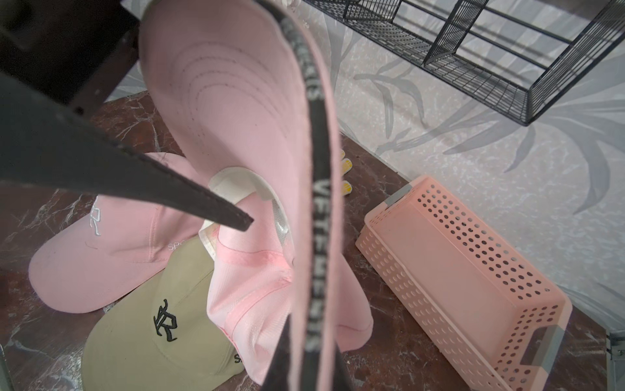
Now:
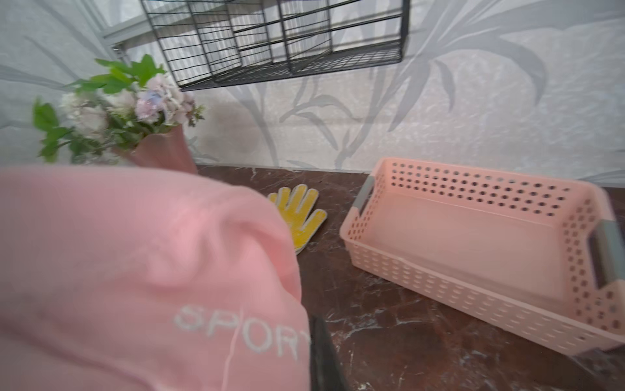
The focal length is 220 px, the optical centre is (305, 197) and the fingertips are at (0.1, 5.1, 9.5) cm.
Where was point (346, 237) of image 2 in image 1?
[367, 223]
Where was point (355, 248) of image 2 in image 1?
[369, 235]
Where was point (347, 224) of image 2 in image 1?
[373, 213]
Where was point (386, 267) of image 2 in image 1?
[384, 263]
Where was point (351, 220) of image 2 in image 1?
[378, 212]
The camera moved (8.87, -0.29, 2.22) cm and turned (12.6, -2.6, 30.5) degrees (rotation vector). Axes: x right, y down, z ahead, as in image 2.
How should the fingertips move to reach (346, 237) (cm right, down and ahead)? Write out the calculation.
Match in image 1: (367, 223)
Lens distortion: small
With the camera's turn undone = (367, 223) rotated by (-12.6, 2.6, -30.5) degrees = (398, 232)
Parallax in x = 398 - 346 = 52 px
Pixels from centre = 398 - 305 = 93 px
Depth = (focal length × move right - pixels from centre × move ahead) / parallax = (220 × 8.87 - 93 × 2.22) / 52 = (1951.4 - 206.46) / 52 = 1744.94 / 52 = 33.6 cm
Right of the camera ≈ 6.3 cm
Down from the camera ≈ 5.8 cm
From the fingertips = (right, down, depth) - fingertips = (6.3, 5.8, 33.6) - (0.1, 5.1, 9.5) = (6.2, 0.7, 24.1) cm
Is that point where the fingertips would close? no
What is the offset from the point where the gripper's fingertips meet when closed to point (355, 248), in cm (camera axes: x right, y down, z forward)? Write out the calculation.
Match in image 1: (369, 235)
Lens distortion: small
With the camera's turn undone = (369, 235) rotated by (-12.6, 2.6, -30.5) degrees = (407, 242)
Parallax in x = 407 - 355 = 52 px
Pixels from centre = 407 - 305 = 102 px
Depth = (focal length × move right - pixels from centre × move ahead) / parallax = (220 × 8.87 - 102 × 2.22) / 52 = (1951.4 - 226.44) / 52 = 1724.96 / 52 = 33.2 cm
Right of the camera ≈ 7.6 cm
Down from the camera ≈ 7.3 cm
From the fingertips = (right, down, depth) - fingertips = (7.6, 7.3, 33.2) - (0.1, 5.1, 9.5) = (7.5, 2.2, 23.7) cm
Is that point where the fingertips would close? no
